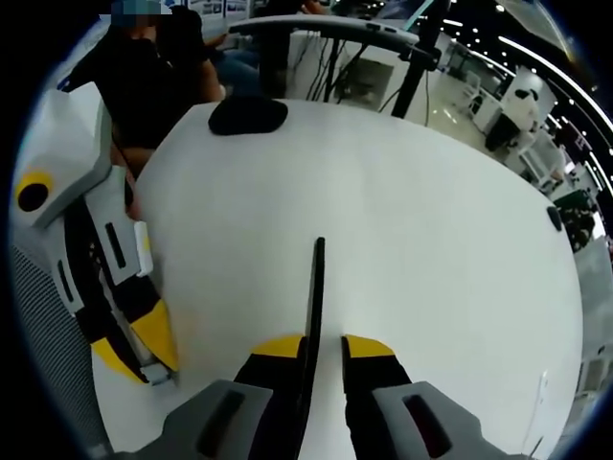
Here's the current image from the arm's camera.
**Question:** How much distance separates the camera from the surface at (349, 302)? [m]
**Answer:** 0.139

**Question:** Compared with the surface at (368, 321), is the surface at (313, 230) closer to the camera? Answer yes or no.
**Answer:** no

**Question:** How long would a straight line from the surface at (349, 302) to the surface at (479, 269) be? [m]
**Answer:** 0.156

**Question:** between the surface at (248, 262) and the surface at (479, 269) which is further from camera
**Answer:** surface at (479, 269)

